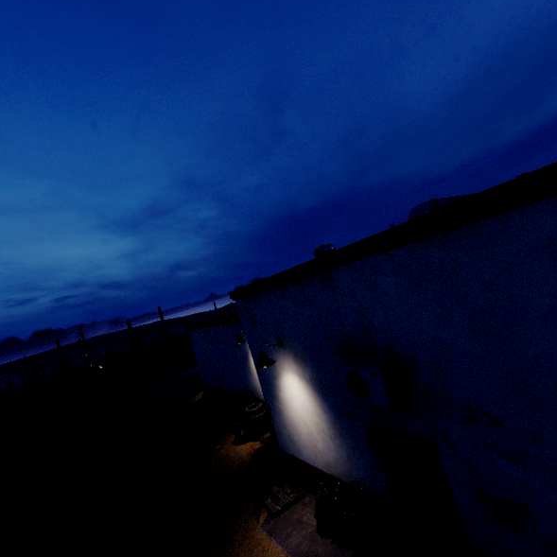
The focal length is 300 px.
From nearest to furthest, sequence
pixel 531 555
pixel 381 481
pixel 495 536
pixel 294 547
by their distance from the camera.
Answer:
pixel 531 555 → pixel 495 536 → pixel 381 481 → pixel 294 547

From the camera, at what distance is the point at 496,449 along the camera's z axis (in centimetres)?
338

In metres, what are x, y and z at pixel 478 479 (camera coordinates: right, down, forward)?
(2.44, 2.47, 3.64)

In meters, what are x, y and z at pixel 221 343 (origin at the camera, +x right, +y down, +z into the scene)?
(-2.59, 3.03, 14.08)

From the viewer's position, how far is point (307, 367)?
606cm

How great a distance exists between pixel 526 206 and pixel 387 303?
193 centimetres

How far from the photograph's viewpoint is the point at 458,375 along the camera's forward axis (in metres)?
3.56

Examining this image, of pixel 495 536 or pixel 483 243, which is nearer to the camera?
pixel 483 243

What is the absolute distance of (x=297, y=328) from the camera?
605cm

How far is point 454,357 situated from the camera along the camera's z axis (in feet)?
11.6

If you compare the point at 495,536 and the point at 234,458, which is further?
the point at 234,458

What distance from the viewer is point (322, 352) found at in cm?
555

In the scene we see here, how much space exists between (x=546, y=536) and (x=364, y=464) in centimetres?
258

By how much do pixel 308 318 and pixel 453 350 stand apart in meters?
2.62

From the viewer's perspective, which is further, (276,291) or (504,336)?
(276,291)

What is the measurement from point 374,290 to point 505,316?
1.60 m

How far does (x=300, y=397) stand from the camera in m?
6.54

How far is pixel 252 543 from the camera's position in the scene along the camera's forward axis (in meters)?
6.18

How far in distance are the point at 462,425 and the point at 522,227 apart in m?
2.44

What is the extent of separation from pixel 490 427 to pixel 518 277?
179 centimetres

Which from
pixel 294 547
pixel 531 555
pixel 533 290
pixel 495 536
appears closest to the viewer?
pixel 533 290

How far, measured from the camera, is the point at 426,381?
393 cm

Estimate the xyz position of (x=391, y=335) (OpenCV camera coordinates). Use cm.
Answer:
(160, 80, 421)
